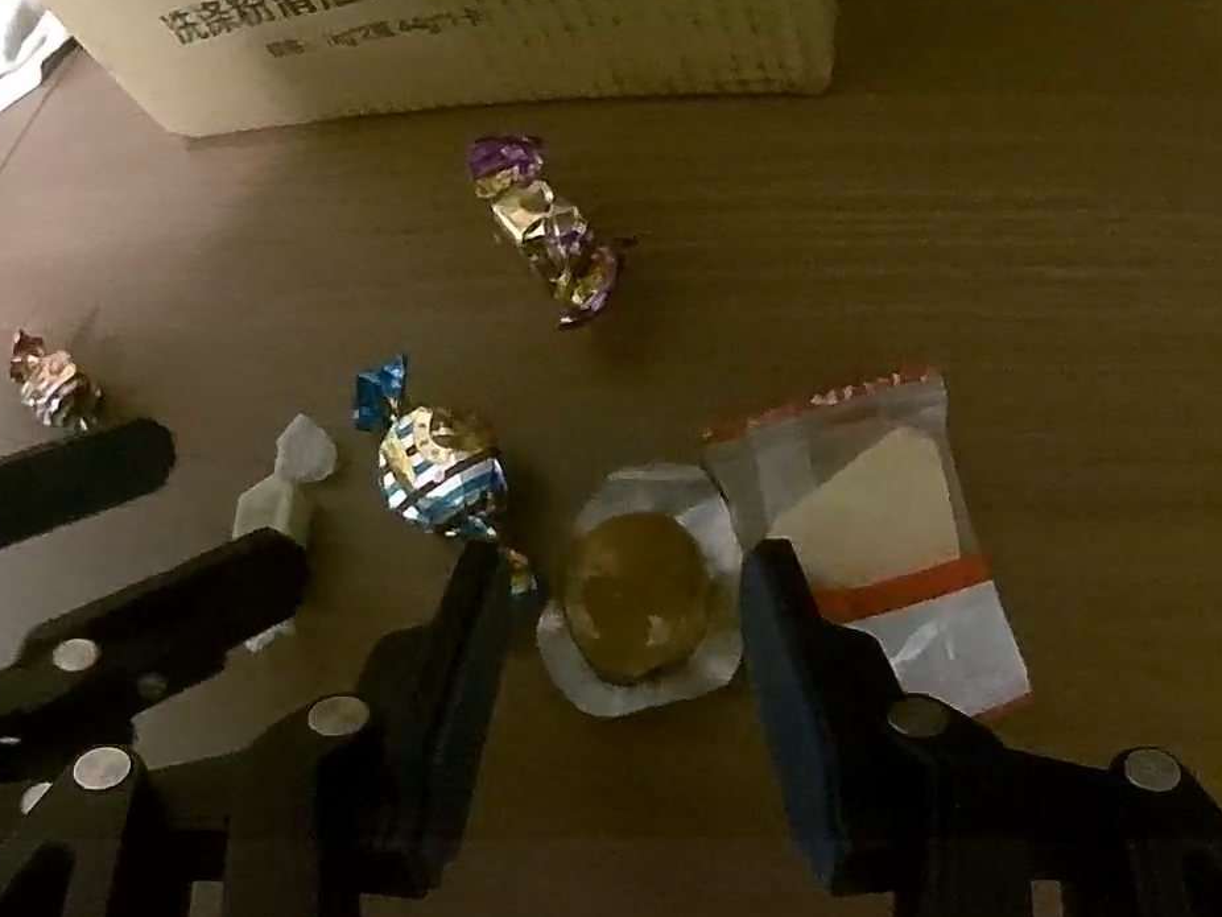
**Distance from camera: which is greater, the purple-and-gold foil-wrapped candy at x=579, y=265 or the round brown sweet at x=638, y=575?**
The purple-and-gold foil-wrapped candy

